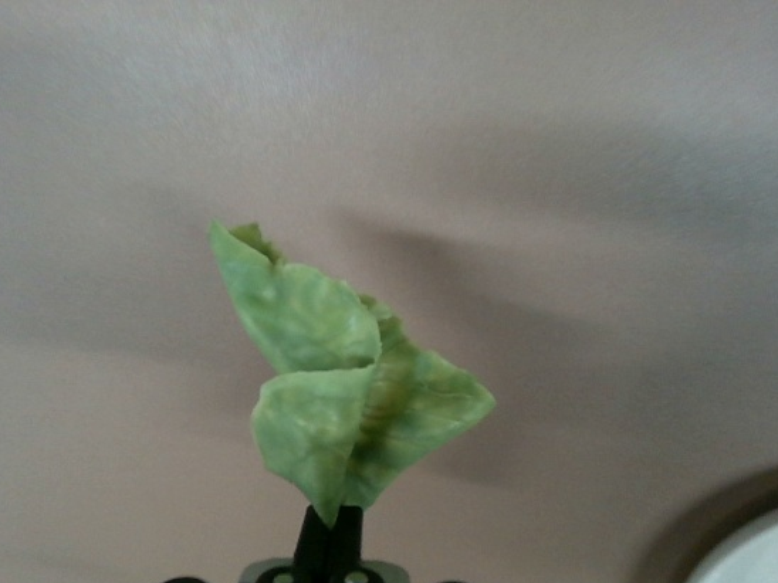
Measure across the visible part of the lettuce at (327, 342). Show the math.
True size: about 4.6 cm
Edges: (251, 423), (370, 297)
Size in the image = sqrt((370 - 251)^2 + (423 - 297)^2) = 173 px
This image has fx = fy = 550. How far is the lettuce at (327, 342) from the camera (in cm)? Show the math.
Depth = focal length * true size / size in the image = 550 * 4.6 / 173 = 14.6 cm
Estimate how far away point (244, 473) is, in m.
0.317
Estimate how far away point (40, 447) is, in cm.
32.5
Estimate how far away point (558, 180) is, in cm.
24.0
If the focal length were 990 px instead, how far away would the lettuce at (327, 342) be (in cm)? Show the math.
Depth = focal length * true size / size in the image = 990 * 4.6 / 173 = 26.3 cm
